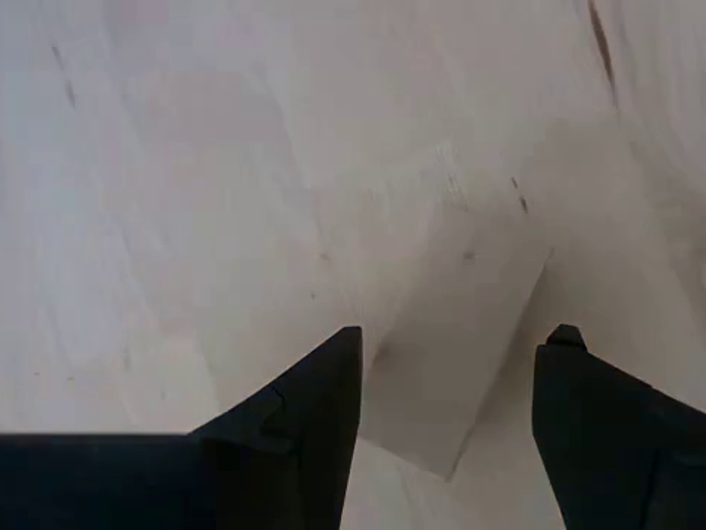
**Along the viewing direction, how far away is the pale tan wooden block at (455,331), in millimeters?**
118 mm

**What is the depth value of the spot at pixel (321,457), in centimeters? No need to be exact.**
7 cm

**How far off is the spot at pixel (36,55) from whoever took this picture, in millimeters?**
169 mm

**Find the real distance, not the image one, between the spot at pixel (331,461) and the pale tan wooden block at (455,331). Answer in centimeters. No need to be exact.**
5 cm

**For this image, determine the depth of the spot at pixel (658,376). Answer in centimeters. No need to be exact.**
13 cm

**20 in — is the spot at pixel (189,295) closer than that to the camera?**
yes

